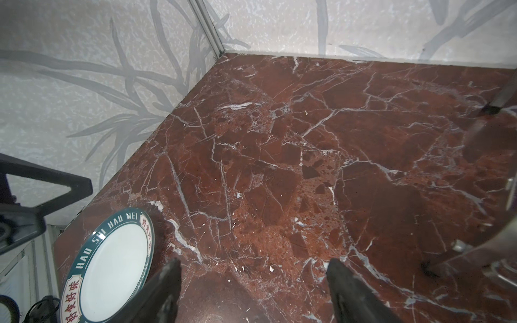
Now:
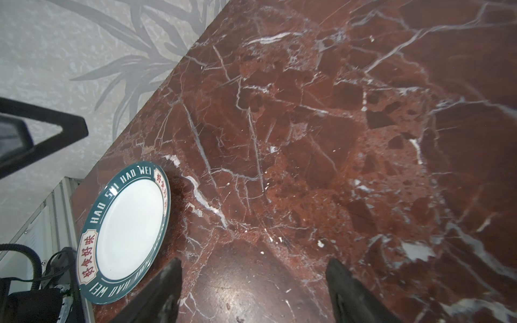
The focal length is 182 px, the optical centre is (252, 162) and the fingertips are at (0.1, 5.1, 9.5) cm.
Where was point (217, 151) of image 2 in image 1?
[195, 196]
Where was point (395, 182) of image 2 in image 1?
[320, 218]
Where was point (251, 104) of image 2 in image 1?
[223, 158]
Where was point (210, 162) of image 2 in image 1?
[189, 206]
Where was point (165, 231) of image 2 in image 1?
[149, 270]
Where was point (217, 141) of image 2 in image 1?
[195, 188]
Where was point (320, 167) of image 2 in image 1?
[271, 208]
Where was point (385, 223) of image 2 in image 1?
[313, 249]
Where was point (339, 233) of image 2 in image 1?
[284, 259]
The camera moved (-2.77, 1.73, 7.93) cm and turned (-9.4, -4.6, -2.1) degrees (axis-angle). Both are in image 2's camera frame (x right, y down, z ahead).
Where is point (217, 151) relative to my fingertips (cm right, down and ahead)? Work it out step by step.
Same point in image 1: (195, 196)
Lens distortion: small, but non-square pixels can throw off triangulation
Depth ≈ 29.5 cm
Right of the camera = (x - centre x) · depth / focal length = (217 - 252) · 29.5 / 182 = -5.7 cm
Down from the camera = (y - centre y) · depth / focal length = (151 - 162) · 29.5 / 182 = -1.8 cm
Offset = (right, down, depth) - fingertips = (-5.7, -1.8, 29.5) - (0.1, 5.1, 9.5) = (-5.8, -6.9, 20.0) cm
Is that point where the fingertips would close? no
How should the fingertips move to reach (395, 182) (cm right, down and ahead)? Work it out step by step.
Same point in image 1: (320, 218)
Lens distortion: small
Corrected for the turn = (320, 218) rotated by (9.4, 4.6, 2.1) degrees = (333, 191)
Disparity in x = 333 - 395 = -62 px
Pixels from centre = 333 - 252 = 81 px
Depth = (focal length · move right - pixels from centre · move ahead) / disparity = (182 · (-2.77) - 81 · 7.93) / (-62) = (-504.14 - 642.33) / (-62) = -1146.47 / (-62) = 18.5 cm
Right of the camera ≈ 14.7 cm
Down from the camera ≈ 1.9 cm
Offset = (right, down, depth) - fingertips = (14.7, 1.9, 18.5) - (0.1, 5.1, 9.5) = (14.6, -3.2, 9.0) cm
Is that point where the fingertips would close? no
